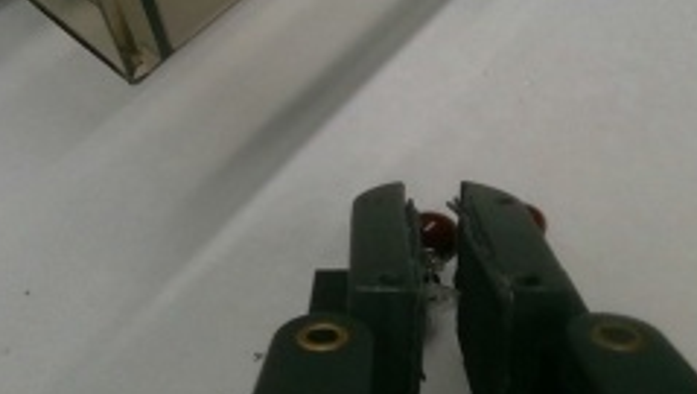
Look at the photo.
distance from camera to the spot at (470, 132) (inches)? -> Close to 5.4in.
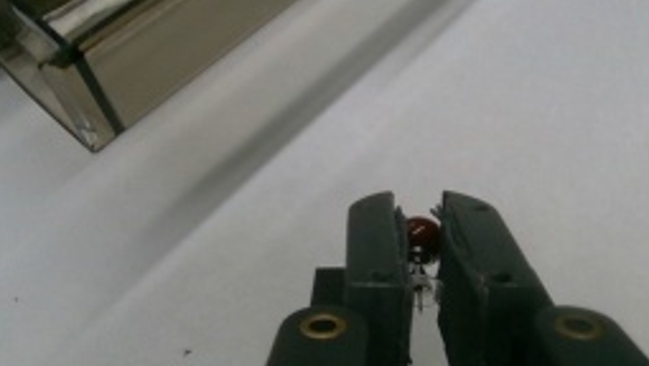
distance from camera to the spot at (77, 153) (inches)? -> Close to 6.3in.
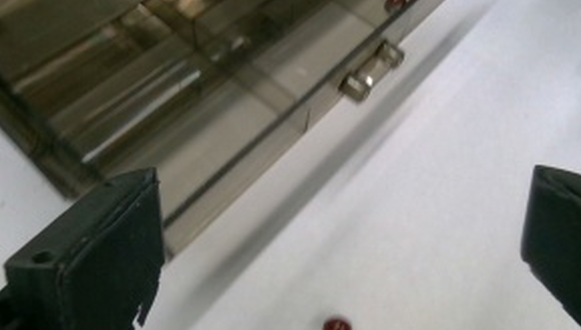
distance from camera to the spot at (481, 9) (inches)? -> Close to 10.8in.
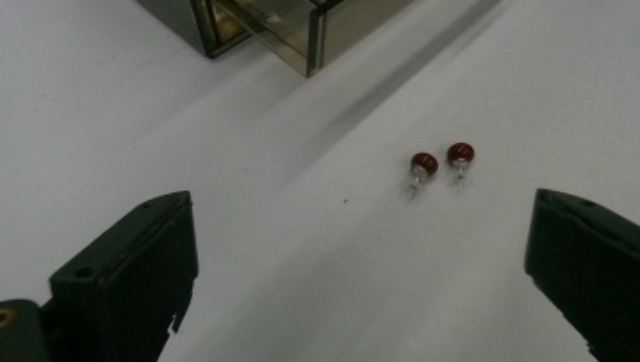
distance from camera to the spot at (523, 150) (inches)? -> Close to 6.9in.
